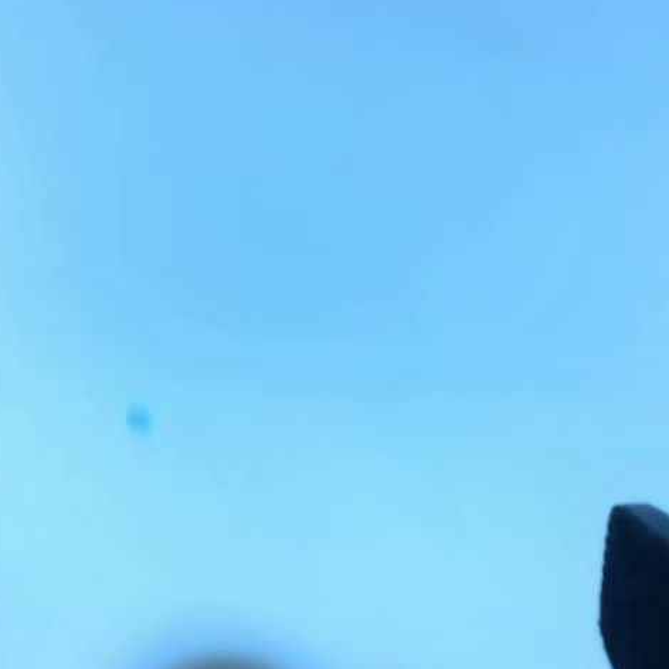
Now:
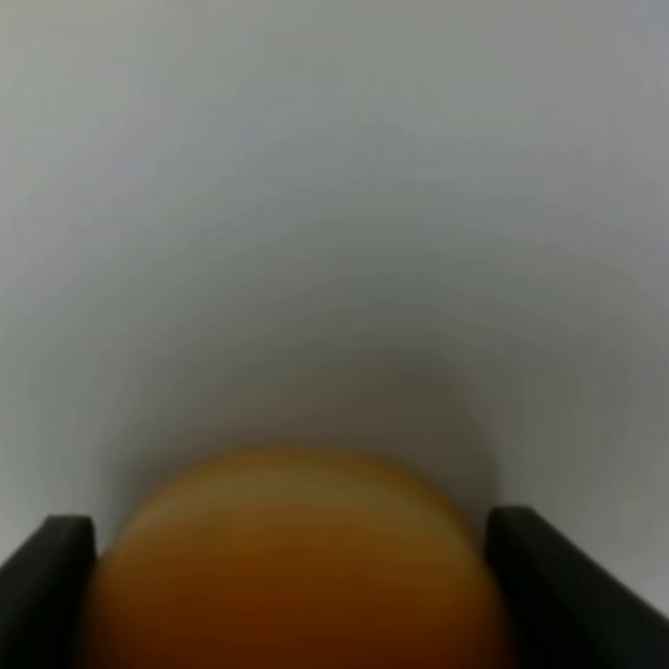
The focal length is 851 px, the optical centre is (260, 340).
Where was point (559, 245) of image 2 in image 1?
[341, 634]
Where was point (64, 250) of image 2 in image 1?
[130, 586]
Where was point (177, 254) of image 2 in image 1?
[181, 599]
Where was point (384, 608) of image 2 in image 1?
out of view
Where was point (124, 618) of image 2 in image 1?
out of view
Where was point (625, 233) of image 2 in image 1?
[367, 635]
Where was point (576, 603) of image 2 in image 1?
on the gripper
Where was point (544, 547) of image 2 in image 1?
on the gripper
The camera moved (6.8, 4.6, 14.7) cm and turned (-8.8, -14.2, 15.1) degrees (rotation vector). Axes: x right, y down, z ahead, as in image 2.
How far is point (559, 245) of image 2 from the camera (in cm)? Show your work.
Match in image 1: (341, 634)
Lens distortion: small
With the camera's turn undone = (341, 634) rotated by (8.8, 14.2, -15.1) degrees = (615, 449)
Parallax in y = 449 − 245 = 204 px
Pixels from centre = 449 − 340 = 109 px
Depth = (focal length × move down − pixels from centre × move ahead) ÷ parallax = (851 × 4.6 − 109 × 14.7) ÷ 204 = (3914.6 − 1602.3) ÷ 204 = 2312.3 ÷ 204 = 11.3 cm
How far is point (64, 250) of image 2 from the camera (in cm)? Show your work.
Match in image 1: (130, 586)
Lens distortion: small
With the camera's turn undone = (130, 586) rotated by (8.8, 14.2, -15.1) degrees = (391, 447)
Parallax in x = 391 − 64 = 327 px
Pixels from centre = 391 − 260 = 131 px
Depth = (focal length × move right − pixels from centre × move ahead) ÷ parallax = (851 × 6.8 − 131 × 14.7) ÷ 327 = (5786.8 − 1925.7) ÷ 327 = 3861.1 ÷ 327 = 11.8 cm
